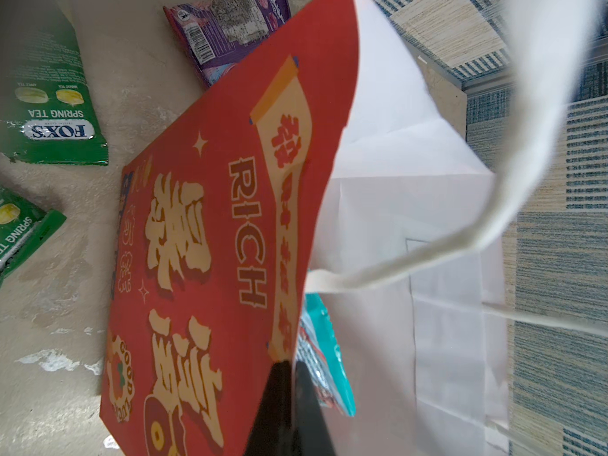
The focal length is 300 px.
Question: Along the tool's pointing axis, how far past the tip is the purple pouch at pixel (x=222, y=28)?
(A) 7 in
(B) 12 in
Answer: (B) 12 in

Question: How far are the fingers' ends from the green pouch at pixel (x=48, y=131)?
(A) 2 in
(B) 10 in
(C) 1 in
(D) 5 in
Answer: (B) 10 in

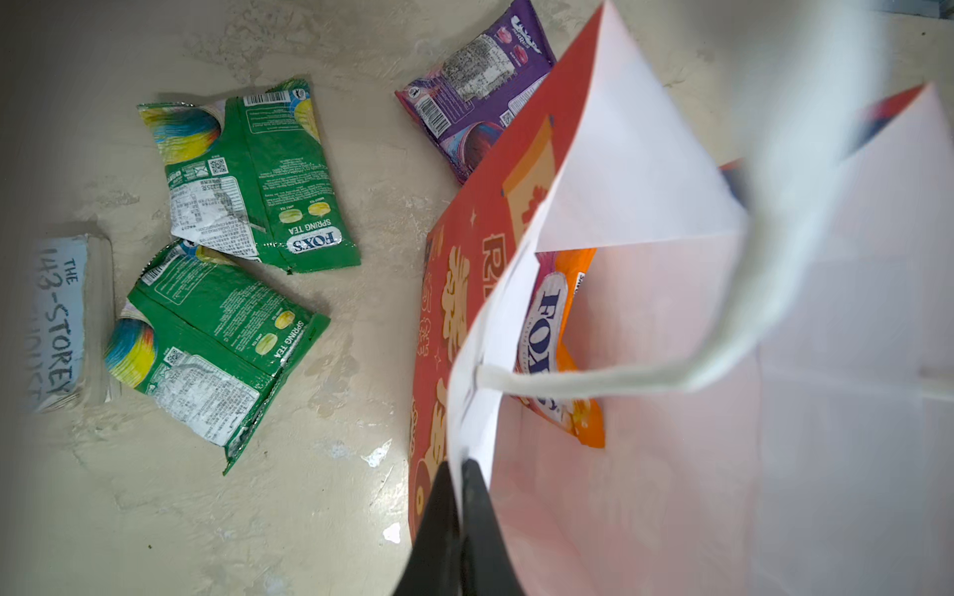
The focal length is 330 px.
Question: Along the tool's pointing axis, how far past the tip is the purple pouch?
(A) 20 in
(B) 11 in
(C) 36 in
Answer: (B) 11 in

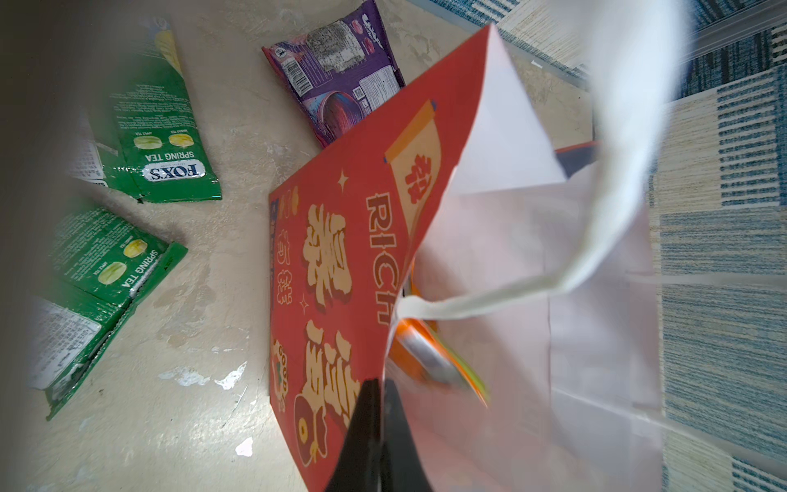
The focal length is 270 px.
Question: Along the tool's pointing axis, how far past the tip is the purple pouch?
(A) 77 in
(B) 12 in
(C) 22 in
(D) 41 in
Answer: (B) 12 in

